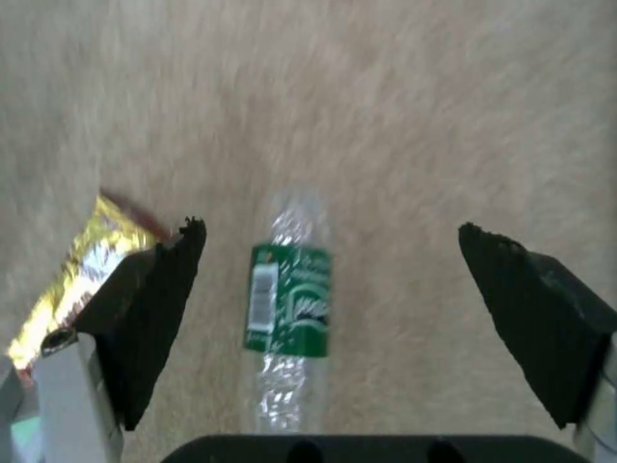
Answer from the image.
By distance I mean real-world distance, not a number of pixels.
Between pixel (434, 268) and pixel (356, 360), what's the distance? 83 mm
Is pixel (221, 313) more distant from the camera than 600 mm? No
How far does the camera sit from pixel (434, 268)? 250 mm
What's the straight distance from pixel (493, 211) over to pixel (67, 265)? 341 mm
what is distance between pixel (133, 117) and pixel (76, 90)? 58 mm
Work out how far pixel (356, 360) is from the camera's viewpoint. 237 mm
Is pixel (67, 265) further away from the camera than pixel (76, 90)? No
